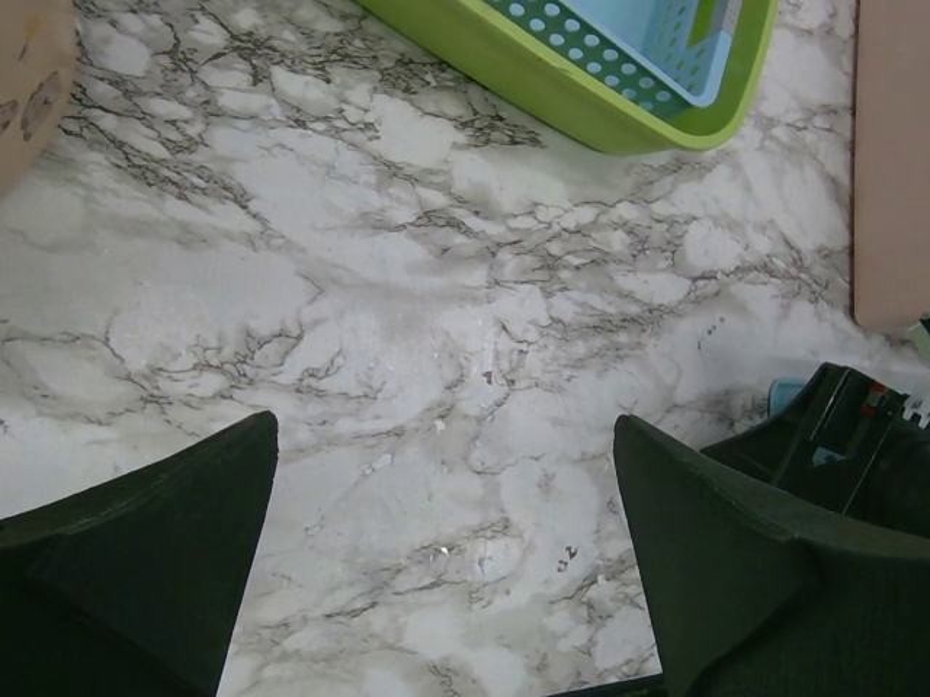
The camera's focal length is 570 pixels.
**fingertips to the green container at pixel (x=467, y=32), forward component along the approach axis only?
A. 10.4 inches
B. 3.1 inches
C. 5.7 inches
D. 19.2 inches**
A. 10.4 inches

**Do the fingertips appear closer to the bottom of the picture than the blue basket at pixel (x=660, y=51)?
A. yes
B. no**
A. yes

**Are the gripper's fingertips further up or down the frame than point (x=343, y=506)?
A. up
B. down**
A. up

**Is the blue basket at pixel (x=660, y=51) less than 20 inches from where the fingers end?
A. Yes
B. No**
A. Yes

